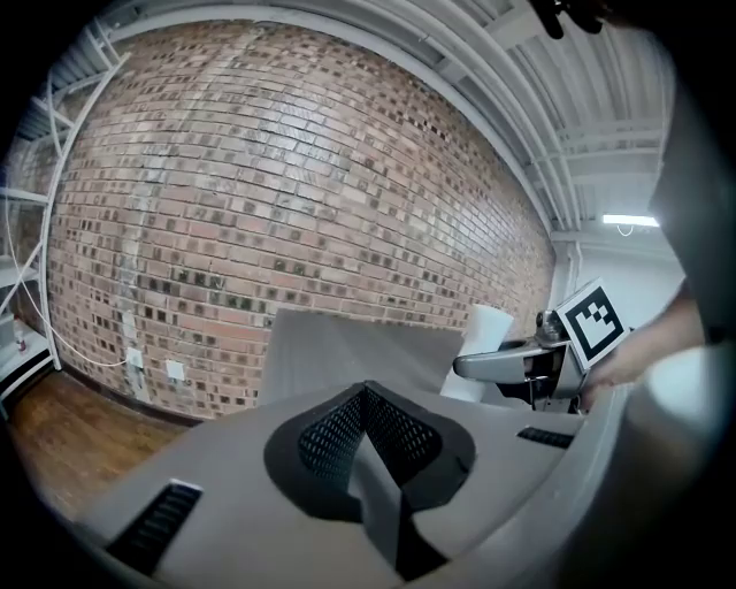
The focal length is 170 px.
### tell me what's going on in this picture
a fisheye view past a gripper shows a person's arm by a second gripper-like device with a square marker, close to a white cylinder.

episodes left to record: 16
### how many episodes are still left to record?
16 episodes

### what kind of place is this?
it's an indoor room with a brick wall, a wood floor and a white beamed ceiling.

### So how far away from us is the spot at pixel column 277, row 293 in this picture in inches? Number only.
25.5

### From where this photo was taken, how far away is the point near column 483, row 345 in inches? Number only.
6.9

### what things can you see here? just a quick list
gripper, white cylinder, black and white marker, someone's arm, shelving

